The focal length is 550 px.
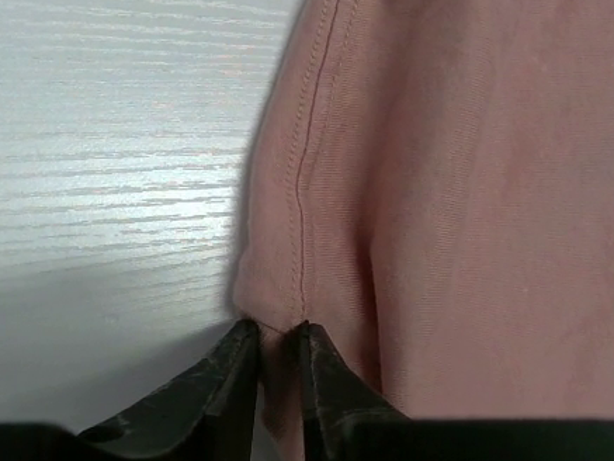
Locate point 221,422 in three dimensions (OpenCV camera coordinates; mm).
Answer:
(-13, 29, 82)

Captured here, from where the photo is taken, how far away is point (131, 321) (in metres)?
0.142

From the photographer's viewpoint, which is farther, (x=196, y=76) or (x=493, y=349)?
(x=493, y=349)

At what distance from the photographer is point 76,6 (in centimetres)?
14.5

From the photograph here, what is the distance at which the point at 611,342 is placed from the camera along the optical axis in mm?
205

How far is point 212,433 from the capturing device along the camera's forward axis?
0.250 ft

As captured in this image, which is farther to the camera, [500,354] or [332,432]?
[500,354]

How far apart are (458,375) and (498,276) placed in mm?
36

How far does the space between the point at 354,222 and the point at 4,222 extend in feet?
0.311

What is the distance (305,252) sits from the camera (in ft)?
0.524

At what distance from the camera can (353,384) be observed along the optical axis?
96 mm

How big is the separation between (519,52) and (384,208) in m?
0.075

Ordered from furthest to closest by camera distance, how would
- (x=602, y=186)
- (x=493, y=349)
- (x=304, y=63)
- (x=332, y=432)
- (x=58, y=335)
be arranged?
(x=602, y=186) → (x=493, y=349) → (x=304, y=63) → (x=58, y=335) → (x=332, y=432)

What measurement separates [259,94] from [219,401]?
3.86 inches

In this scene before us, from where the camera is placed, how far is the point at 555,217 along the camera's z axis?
19.6cm

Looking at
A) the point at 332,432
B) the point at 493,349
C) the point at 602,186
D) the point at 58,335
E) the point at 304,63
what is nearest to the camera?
the point at 332,432

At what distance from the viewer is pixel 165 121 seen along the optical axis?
5.91 inches

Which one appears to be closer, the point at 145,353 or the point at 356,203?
the point at 145,353

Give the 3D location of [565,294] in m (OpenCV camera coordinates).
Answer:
(0.093, 0.023, 0.197)

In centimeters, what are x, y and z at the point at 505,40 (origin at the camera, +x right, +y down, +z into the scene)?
(6.3, -6.0, 18.0)

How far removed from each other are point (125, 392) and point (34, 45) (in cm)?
9.1

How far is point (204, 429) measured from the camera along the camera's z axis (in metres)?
0.076

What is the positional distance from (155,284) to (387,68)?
0.308ft
